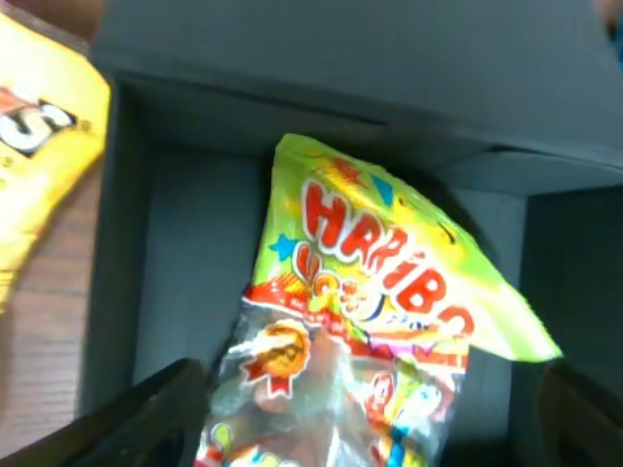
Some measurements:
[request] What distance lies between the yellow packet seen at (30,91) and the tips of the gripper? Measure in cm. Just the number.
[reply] 13.8
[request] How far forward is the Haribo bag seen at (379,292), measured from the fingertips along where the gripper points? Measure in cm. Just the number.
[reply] 7.4
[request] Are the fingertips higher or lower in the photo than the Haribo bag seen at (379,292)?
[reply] lower
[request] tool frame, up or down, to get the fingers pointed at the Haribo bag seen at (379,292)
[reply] down
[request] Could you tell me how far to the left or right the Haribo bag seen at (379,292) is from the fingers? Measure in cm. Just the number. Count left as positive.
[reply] -0.5
